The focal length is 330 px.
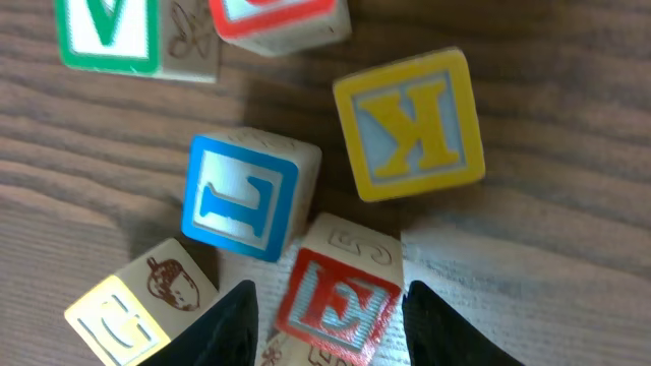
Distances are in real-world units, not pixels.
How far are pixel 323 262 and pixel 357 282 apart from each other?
1.0 centimetres

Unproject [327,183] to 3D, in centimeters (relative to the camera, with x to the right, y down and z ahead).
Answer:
(0.0, 0.0, 11.5)

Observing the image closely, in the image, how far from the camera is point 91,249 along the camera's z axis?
5.52 inches

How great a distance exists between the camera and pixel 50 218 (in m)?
0.14

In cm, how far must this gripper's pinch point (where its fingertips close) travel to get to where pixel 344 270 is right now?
1.4

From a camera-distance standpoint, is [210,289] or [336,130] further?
[210,289]

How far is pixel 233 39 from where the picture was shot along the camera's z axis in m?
0.08

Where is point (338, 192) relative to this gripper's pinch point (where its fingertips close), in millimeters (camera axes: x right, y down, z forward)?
(5, -30, 19)

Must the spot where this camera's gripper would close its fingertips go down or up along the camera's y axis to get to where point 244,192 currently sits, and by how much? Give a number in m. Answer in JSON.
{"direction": "up", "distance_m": 0.031}

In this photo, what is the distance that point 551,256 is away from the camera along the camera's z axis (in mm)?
107

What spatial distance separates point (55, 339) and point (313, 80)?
17.3 cm

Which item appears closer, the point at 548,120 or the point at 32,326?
the point at 548,120

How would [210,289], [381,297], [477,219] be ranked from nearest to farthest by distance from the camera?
[381,297] → [477,219] → [210,289]

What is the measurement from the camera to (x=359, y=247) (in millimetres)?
99

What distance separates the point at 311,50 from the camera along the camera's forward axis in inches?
4.15

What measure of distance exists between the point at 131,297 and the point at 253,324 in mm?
43

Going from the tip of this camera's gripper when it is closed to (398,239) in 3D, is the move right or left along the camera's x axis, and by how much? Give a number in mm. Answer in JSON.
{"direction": "right", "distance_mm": 25}

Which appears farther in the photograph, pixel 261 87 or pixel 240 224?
pixel 261 87

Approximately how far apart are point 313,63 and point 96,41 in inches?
2.36

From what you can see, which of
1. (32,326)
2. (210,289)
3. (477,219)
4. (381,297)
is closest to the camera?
(381,297)

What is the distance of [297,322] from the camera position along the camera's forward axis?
93 mm

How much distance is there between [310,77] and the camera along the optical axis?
0.353ft

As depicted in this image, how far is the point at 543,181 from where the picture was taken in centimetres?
10.2

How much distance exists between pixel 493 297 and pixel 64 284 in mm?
180

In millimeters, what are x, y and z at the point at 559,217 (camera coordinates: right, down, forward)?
(73, 11, 104)

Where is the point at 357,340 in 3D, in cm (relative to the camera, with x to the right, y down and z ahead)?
(0.8, 4.4, 9.2)

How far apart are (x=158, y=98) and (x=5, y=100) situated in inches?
2.68
